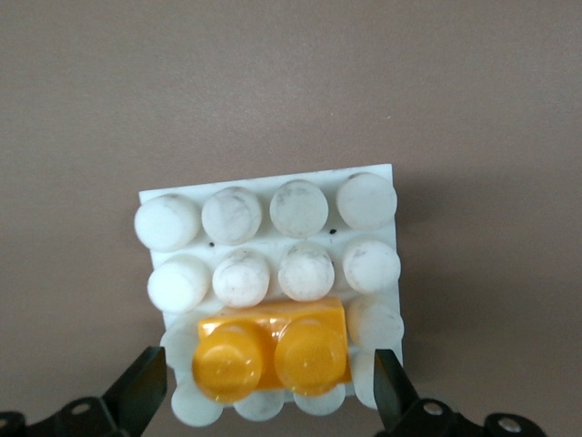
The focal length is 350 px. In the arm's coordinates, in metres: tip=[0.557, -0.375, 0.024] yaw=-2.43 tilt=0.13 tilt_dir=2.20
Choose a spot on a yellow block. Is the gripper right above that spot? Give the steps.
Yellow block: pixel (271, 345)
Where the gripper would land: (271, 355)
Offset right in the image ~ 0.001 m
Offset up in the image ~ 0.011 m
Image right, in the arm's axes = (cos(yaw), sin(yaw)) = (cos(-2.43), sin(-2.43)) = (-0.757, -0.653)
Image up, in the arm's axes = (-sin(yaw), cos(yaw)) = (0.653, -0.757)
Move = offset right * image right + offset up * image up = 0.001 * (-0.757, -0.653) + 0.011 * (0.653, -0.757) = (0.006, -0.009) m
Target = tip + move = (0.557, -0.375) + (0.006, -0.009) = (0.563, -0.384) m
Length of the move = sqrt(0.006**2 + (-0.009)**2) = 0.011 m
Lined up (within 0.02 m)? 0.011 < 0.02, so yes
